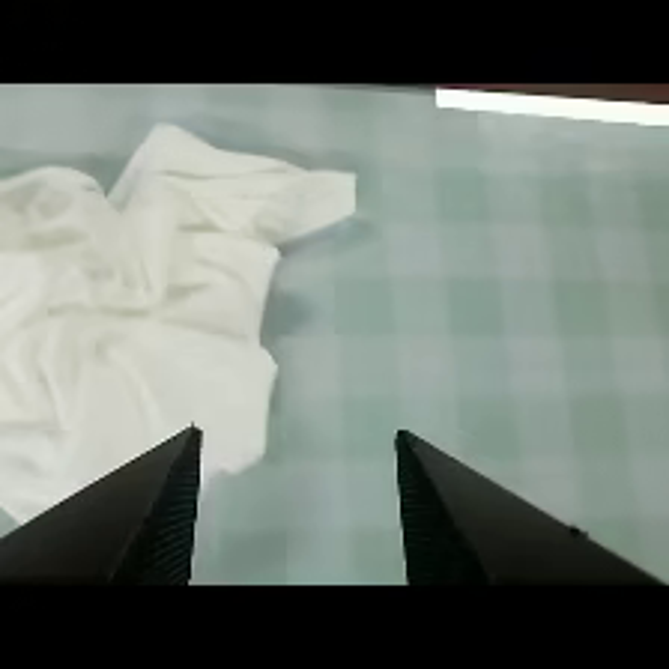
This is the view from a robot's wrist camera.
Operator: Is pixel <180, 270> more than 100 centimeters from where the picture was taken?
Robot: No.
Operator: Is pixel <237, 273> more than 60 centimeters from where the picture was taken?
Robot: No.
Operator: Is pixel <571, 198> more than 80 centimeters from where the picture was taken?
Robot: No.
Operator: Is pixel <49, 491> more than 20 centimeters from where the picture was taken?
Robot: Yes.
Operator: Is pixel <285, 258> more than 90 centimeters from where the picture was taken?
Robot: No.
